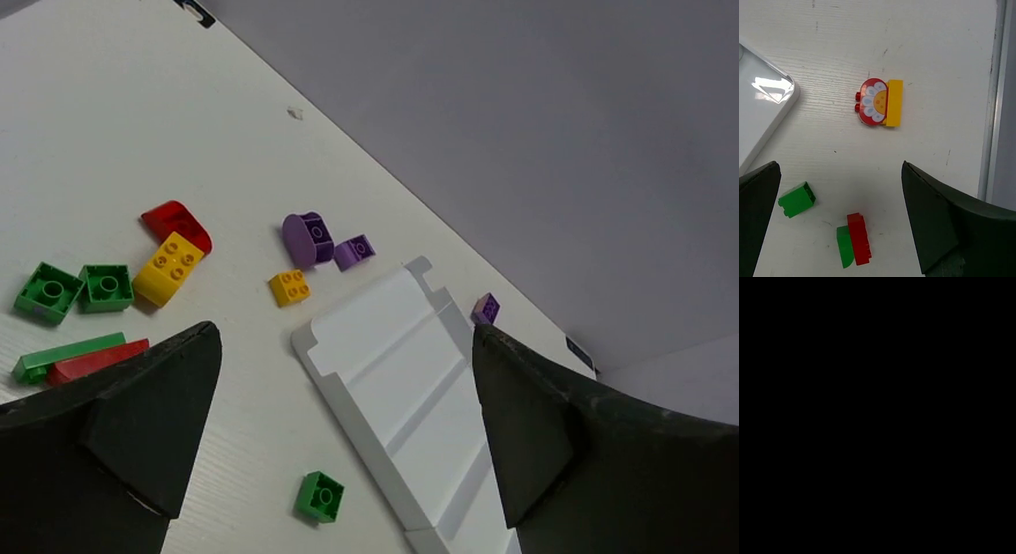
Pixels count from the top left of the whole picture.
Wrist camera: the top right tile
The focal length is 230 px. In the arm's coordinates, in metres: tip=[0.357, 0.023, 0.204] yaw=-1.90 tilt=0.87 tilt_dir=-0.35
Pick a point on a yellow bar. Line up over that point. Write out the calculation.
Yellow bar: pixel (895, 103)
Spot straight below the gripper: (841, 151)
Gap right in the picture ≈ 0.072 m
Gap up in the picture ≈ 0.068 m
Picture right, in the arm's axes = (cos(yaw), sin(yaw)) = (cos(-1.90), sin(-1.90)) = (-0.323, -0.946)
Picture up, in the arm's axes = (-sin(yaw), cos(yaw)) = (0.946, -0.323)
Move = gap right · picture right + gap up · picture up = 0.072 · (-0.323, -0.946) + 0.068 · (0.946, -0.323) = (0.041, -0.090) m
Goal = tip + move = (0.357, 0.023) + (0.041, -0.090) = (0.398, -0.067) m
Distance to move = √(0.041² + (-0.090)²) = 0.099 m
Lined up before the move (within 0.02 m)? 0.099 ≥ 0.02, so no
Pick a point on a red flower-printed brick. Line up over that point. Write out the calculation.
Red flower-printed brick: pixel (872, 103)
Spot straight below the gripper: (841, 151)
Gap right in the picture ≈ 0.042 m
Gap up in the picture ≈ 0.067 m
Picture right, in the arm's axes = (cos(yaw), sin(yaw)) = (cos(-1.90), sin(-1.90)) = (-0.323, -0.946)
Picture up, in the arm's axes = (-sin(yaw), cos(yaw)) = (0.946, -0.323)
Move = gap right · picture right + gap up · picture up = 0.042 · (-0.323, -0.946) + 0.067 · (0.946, -0.323) = (0.050, -0.061) m
Goal = tip + move = (0.357, 0.023) + (0.050, -0.061) = (0.407, -0.038) m
Distance to move = √(0.050² + (-0.061)²) = 0.079 m
Lined up before the move (within 0.02 m)? 0.079 ≥ 0.02, so no
